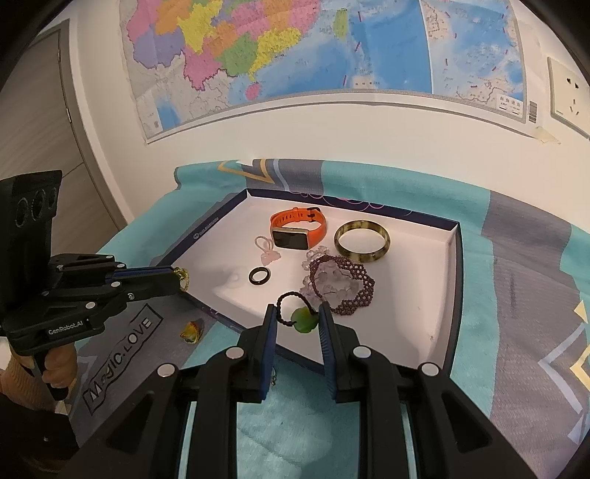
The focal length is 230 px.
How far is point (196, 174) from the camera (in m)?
0.49
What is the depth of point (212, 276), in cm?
24.7
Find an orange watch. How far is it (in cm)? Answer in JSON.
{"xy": [291, 238], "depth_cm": 24.5}
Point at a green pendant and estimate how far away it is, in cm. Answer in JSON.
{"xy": [306, 321], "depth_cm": 12.1}
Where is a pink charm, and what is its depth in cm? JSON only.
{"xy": [269, 255], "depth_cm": 25.2}
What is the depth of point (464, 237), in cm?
21.8
